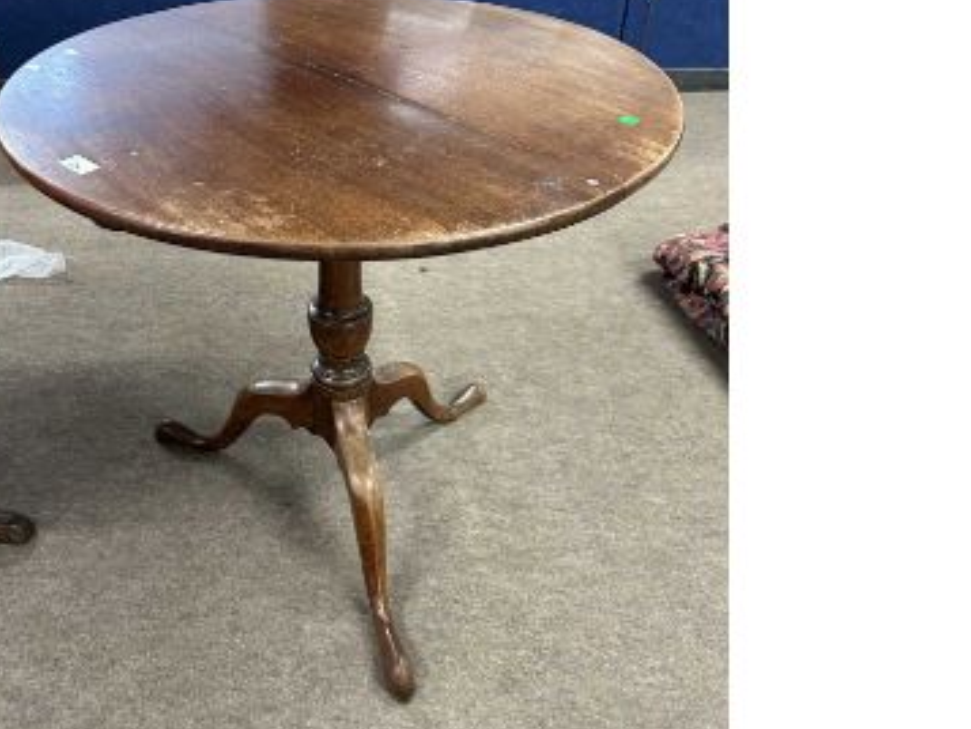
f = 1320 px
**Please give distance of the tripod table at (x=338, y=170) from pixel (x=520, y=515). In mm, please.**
674

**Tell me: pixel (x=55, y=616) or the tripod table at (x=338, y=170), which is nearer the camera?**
tripod table at (x=338, y=170)

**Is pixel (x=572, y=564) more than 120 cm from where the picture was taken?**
yep

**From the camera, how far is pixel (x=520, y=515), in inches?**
77.0

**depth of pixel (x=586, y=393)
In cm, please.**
216.5

